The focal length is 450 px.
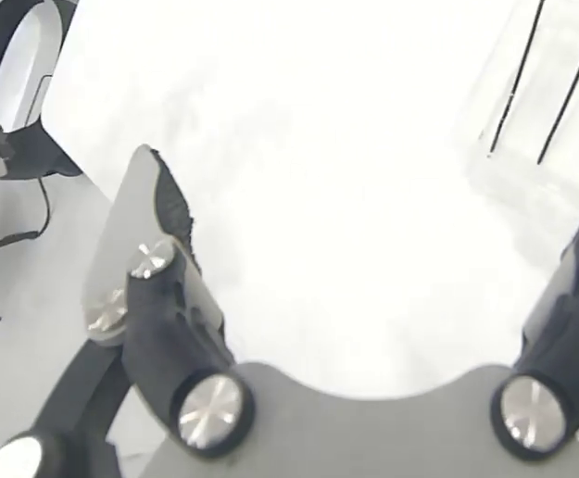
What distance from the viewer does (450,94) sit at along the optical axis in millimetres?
244

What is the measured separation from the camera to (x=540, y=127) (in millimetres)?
209

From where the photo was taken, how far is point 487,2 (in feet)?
0.717

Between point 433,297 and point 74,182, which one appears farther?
point 74,182

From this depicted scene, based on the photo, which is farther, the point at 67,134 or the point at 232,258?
the point at 67,134

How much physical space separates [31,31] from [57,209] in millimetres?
903

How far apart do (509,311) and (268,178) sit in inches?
8.25

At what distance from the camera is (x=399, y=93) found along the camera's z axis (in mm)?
269

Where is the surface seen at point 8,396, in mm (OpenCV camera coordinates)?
(-1278, 685, 2627)

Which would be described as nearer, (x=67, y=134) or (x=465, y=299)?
(x=465, y=299)

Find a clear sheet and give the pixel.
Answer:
(529, 181)

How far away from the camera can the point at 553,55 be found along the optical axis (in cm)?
19.8

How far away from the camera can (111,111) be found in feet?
1.696

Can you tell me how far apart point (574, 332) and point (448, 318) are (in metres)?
0.213

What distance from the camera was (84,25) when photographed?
1.832ft

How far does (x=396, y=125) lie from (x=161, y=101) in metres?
0.282

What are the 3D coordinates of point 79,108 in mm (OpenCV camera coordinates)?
(-254, -170, 567)

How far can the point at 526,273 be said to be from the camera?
0.745 feet
